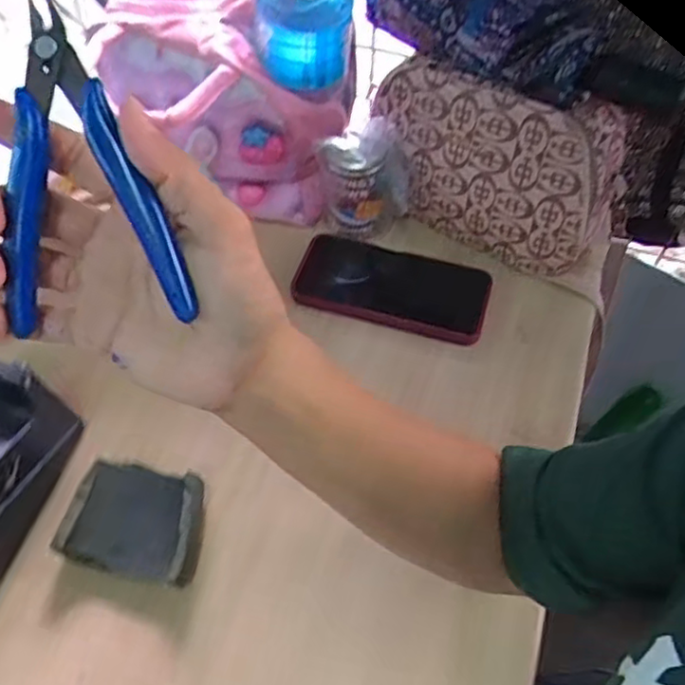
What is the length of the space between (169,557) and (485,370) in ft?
0.977

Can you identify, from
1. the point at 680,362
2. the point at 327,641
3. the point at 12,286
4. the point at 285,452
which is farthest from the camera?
the point at 680,362

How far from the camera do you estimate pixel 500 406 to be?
0.565 metres

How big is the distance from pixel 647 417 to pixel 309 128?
22.28 inches

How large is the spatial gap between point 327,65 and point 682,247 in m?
0.451

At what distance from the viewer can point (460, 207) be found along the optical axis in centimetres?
61.7

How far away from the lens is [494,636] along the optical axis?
17.47 inches

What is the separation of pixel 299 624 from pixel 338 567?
0.045 m

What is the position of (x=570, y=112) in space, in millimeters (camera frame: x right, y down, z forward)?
(183, -184, 537)

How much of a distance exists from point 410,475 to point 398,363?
0.242 m

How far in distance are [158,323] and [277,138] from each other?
1.097 feet

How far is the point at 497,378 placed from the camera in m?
0.576

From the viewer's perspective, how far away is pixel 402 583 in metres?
0.450

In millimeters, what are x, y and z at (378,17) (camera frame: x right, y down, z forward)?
(31, -286, 591)

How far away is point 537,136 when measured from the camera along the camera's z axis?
0.539 meters

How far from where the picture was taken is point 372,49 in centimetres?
67.7

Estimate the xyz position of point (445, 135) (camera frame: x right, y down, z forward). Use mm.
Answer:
(88, -177, 573)

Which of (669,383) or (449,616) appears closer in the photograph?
(449,616)

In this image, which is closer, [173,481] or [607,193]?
[173,481]

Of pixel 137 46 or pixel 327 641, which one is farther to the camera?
pixel 137 46

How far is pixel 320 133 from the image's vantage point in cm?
57.8

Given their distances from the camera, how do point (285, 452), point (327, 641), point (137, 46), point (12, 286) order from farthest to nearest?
point (137, 46), point (327, 641), point (285, 452), point (12, 286)

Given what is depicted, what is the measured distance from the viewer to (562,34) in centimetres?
50.7
